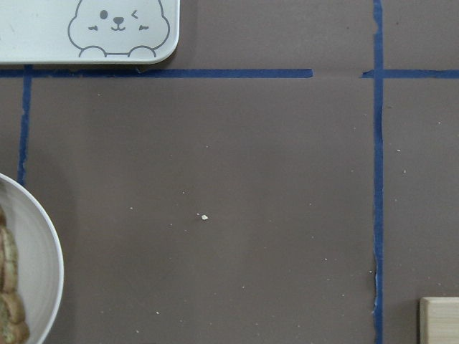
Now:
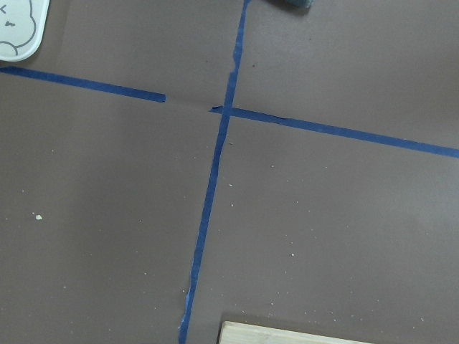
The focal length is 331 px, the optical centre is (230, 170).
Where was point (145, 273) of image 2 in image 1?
[325, 259]
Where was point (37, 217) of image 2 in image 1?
[203, 217]
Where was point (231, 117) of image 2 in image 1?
[384, 79]
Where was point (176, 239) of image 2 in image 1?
[351, 217]
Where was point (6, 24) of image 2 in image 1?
[140, 28]
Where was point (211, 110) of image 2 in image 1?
[362, 76]
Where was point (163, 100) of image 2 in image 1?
[311, 75]
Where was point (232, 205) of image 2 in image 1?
[404, 171]
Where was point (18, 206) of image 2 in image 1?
[181, 209]
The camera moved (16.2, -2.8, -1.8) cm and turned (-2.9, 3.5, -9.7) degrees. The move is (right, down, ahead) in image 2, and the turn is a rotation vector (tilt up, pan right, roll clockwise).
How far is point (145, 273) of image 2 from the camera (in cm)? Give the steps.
Match in image 1: (325, 259)
Lens distortion: small
With the camera's turn undone = (325, 259) rotated by (2.9, -3.5, 9.7) degrees = (288, 253)
Parallax in x = 288 - 145 = 143 px
Pixels from centre = 288 - 230 = 58 px
Depth = (focal length * move right - pixels from centre * move ahead) / parallax = (331 * 16.2 - 58 * (-1.8)) / 143 = (5362.2 - (-104.4)) / 143 = 5466.6 / 143 = 38.2 cm
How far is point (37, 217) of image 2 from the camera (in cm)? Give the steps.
Match in image 1: (203, 217)
Lens distortion: small
With the camera's turn undone = (203, 217) rotated by (2.9, -3.5, 9.7) degrees = (177, 193)
Parallax in x = 177 - 37 = 140 px
Pixels from centre = 177 - 230 = -53 px
Depth = (focal length * move right - pixels from centre * move ahead) / parallax = (331 * 16.2 - (-53) * (-1.8)) / 140 = (5362.2 - 95.4) / 140 = 5266.8 / 140 = 37.6 cm
